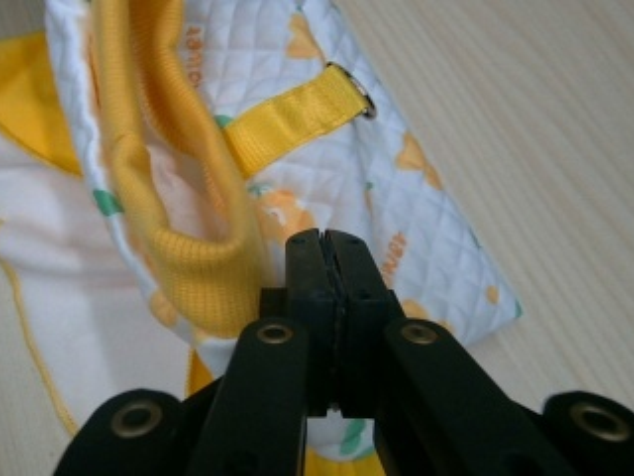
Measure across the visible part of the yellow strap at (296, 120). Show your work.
Real size ~ 1.9 cm
Edges: (282, 95), (308, 142)
Size in pixels = sqrt((308 - 282)**2 + (142 - 95)**2) = 54 px
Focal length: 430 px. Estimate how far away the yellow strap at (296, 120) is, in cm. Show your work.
Depth = focal length * real size / size in pixels = 430 * 1.9 / 54 = 15.1 cm
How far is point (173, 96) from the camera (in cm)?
11.0
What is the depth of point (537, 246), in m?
0.192
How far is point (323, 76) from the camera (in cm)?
14.7
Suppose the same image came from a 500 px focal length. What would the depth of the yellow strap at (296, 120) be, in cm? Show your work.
Depth = focal length * real size / size in pixels = 500 * 1.9 / 54 = 17.6 cm
